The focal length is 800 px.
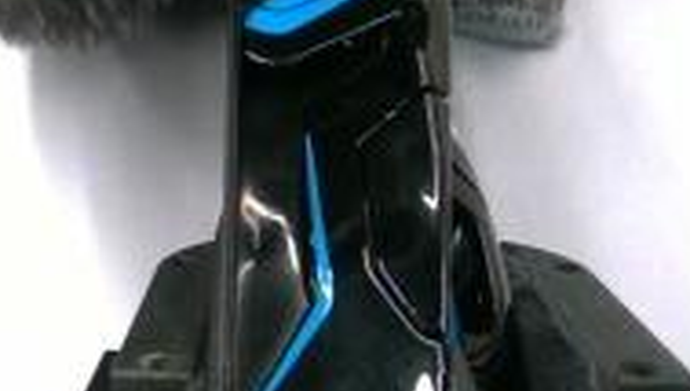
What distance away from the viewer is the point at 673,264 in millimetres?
145

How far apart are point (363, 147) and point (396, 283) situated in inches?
0.52

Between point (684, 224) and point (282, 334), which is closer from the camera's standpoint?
point (282, 334)

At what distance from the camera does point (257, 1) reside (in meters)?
0.077

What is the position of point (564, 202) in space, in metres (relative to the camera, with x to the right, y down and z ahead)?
(0.040, 0.002, 0.150)

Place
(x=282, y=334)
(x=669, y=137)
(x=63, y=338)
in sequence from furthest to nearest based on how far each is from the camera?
(x=669, y=137), (x=63, y=338), (x=282, y=334)

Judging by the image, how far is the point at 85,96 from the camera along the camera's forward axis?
16.0 centimetres

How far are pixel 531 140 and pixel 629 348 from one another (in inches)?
3.33

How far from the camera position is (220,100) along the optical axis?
0.525 feet

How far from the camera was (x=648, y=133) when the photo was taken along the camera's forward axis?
158 millimetres

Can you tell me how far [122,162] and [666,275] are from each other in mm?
102

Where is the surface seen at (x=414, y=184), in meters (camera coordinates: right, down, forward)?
(0.006, -0.001, 0.075)

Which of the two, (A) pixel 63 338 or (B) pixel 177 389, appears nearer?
(B) pixel 177 389

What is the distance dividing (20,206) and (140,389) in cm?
9.0

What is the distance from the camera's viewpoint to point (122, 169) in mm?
152

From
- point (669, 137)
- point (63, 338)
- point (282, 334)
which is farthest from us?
point (669, 137)

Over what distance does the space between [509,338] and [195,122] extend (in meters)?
0.090

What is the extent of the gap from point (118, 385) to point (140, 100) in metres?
0.099

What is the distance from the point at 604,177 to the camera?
15.3 cm

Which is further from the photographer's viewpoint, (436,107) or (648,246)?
(648,246)

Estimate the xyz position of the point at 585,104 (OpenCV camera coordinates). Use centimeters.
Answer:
(4.7, -1.8, 16.1)

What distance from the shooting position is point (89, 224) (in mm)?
146

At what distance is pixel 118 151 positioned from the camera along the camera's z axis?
0.154 m
